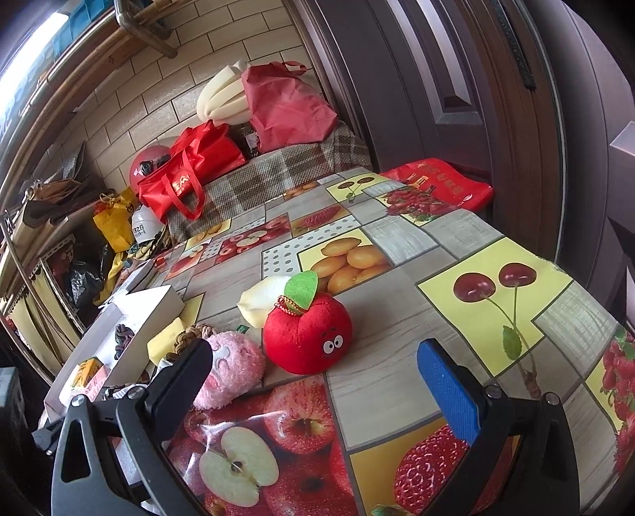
[request] How far does the camera sit from the spot at pixel x=204, y=178 (inches)? Leave out the unit.
[reply] 27.1
[request] How much more depth does the spot at pixel x=406, y=140 have than the spot at pixel x=372, y=277 (inches)? Leave out the unit.
[reply] 17.1
[request] does the spot at pixel x=210, y=142 exceed 10 inches in distance from the camera
True or false?
[reply] True.
[request] Tell me the distance between the camera and the spot at pixel x=138, y=216. In inches, please. Leave out the unit.
[reply] 32.0
